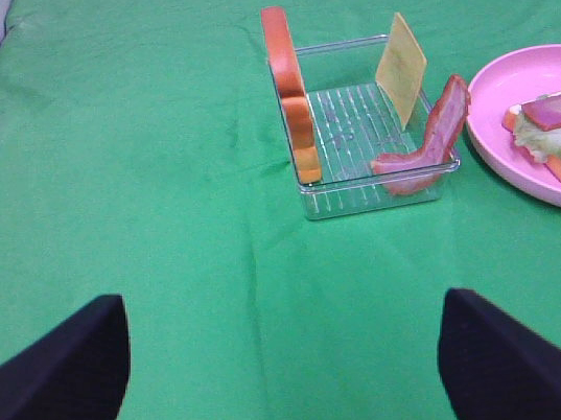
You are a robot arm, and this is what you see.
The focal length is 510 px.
Rotating the image by a half turn, which half holds the bacon strip @ [447, 116], left or right?
A: right B: left
Answer:
B
From the wrist camera's view, on which side of the gripper, right or left, could another object sit without sharing the bacon strip @ [447, 116]'s side?
A: left B: right
Answer:
A
